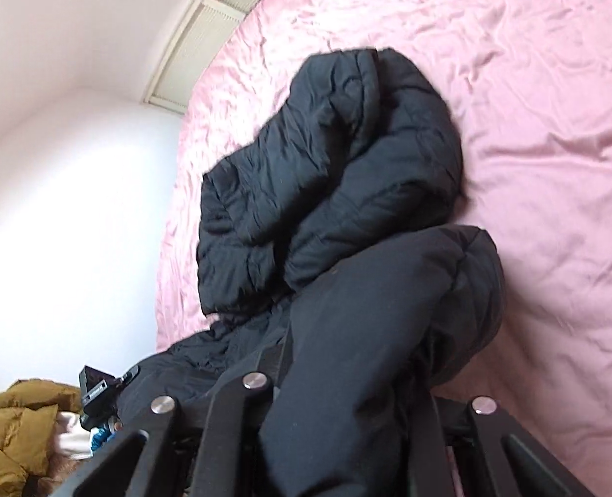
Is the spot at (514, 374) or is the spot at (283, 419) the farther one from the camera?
spot at (514, 374)
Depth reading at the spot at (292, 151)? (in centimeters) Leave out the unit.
37.2
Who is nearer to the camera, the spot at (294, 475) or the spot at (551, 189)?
spot at (294, 475)
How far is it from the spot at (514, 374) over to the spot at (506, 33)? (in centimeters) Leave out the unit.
38.9
